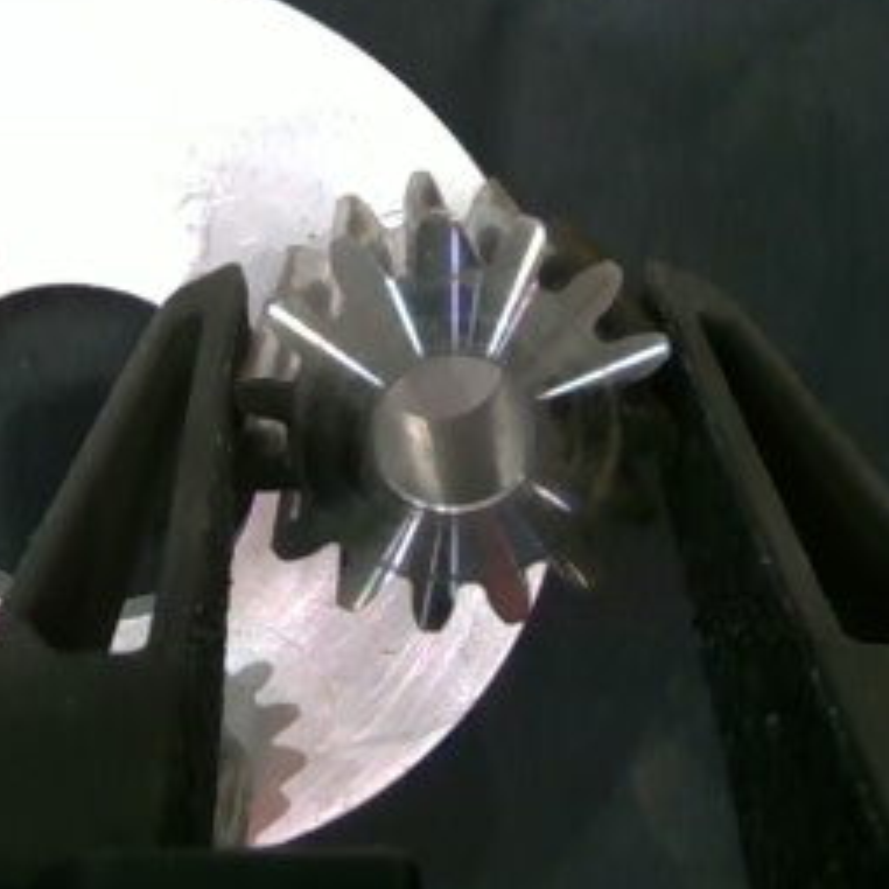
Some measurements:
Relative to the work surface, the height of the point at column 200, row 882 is 109 mm.
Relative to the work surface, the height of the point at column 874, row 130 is 0 mm.
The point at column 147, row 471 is 70 mm above the work surface.
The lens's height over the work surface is 160 mm.
